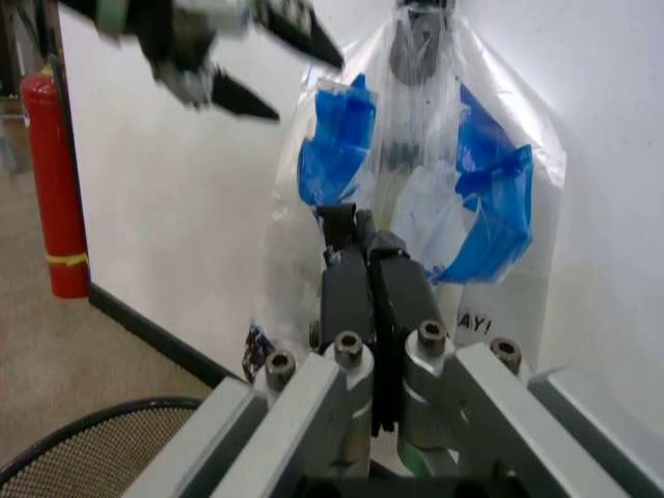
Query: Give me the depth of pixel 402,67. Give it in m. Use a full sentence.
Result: Relative to the camera, pixel 402,67 sits at a depth of 0.391 m.
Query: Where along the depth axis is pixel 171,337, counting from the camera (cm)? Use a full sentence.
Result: In this image, the depth of pixel 171,337 is roughly 77.0 cm.
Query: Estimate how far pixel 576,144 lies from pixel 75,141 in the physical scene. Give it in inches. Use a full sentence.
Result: From pixel 75,141 to pixel 576,144 it is 38.9 in.
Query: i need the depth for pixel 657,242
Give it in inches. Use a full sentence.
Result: The depth of pixel 657,242 is 13.6 in.
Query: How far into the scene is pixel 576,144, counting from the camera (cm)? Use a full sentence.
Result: The distance from the camera to pixel 576,144 is 36.0 cm.
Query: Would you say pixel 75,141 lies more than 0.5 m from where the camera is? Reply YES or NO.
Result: YES
